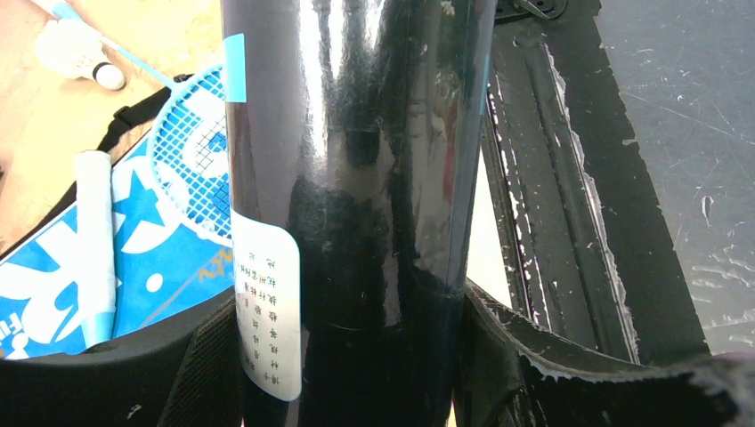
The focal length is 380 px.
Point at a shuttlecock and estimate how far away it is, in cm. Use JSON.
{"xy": [67, 44], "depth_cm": 41.9}
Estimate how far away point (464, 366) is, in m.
0.110
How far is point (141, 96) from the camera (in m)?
0.439
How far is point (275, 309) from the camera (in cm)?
8.5
